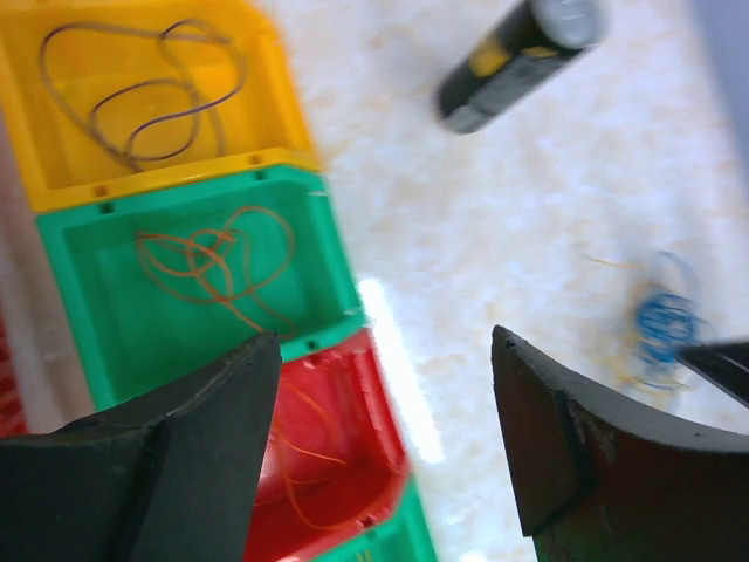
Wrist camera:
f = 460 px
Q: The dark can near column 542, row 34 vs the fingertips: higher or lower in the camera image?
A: Higher.
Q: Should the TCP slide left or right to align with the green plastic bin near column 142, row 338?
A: Left.
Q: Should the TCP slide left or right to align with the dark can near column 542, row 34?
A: Right.
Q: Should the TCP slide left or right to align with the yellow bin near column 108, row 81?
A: Left.
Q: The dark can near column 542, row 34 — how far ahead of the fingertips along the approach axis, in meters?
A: 0.235 m.
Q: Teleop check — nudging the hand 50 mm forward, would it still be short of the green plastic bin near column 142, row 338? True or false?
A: True.
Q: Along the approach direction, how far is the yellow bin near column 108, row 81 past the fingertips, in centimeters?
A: 22.7 cm.
